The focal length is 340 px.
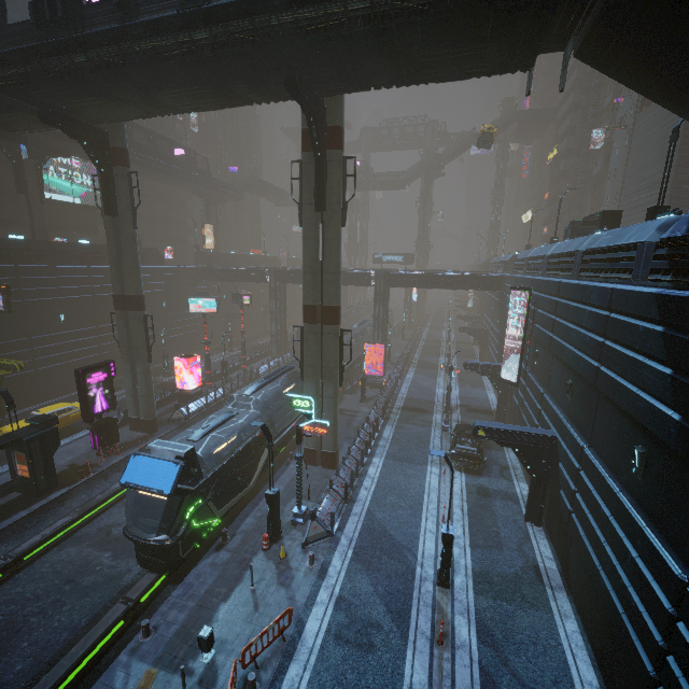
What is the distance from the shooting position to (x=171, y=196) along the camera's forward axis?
57594 mm

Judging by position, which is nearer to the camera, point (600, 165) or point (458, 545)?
point (458, 545)

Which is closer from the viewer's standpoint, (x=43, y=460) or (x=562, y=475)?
(x=562, y=475)

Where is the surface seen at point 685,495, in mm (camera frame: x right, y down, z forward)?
(7808, 3466, 7895)

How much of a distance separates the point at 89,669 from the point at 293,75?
22894 millimetres

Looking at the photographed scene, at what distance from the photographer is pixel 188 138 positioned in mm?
65688

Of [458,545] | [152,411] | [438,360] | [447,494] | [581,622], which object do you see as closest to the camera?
[581,622]

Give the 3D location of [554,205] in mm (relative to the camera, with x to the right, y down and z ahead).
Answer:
(33010, -21866, 54031)

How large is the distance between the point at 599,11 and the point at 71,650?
2713cm

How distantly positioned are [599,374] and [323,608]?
518 inches

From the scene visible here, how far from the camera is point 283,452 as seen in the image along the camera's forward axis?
990 inches

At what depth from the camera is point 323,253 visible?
19.3 meters

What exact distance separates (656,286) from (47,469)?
28028 millimetres

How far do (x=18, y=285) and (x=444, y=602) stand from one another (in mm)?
37168

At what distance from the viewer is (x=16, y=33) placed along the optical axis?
14859 millimetres

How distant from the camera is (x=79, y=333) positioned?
33.3m

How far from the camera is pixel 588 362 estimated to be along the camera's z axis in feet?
43.3

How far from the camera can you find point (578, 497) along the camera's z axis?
13094mm

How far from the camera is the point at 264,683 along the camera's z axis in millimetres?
10461

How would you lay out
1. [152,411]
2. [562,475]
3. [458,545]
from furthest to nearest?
[152,411] → [458,545] → [562,475]

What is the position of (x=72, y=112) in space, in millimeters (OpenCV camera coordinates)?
(-14672, -12522, 18594)

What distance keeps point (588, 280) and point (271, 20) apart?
52.1ft

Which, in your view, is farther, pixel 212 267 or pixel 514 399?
pixel 212 267
